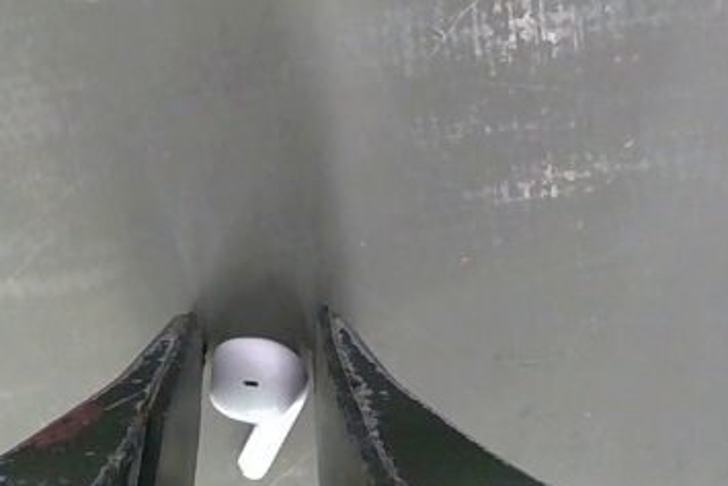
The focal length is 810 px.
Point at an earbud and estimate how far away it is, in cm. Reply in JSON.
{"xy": [259, 376], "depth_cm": 14.5}
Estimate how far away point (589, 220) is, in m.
0.141
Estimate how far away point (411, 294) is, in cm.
14.7
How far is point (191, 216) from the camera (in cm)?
14.3
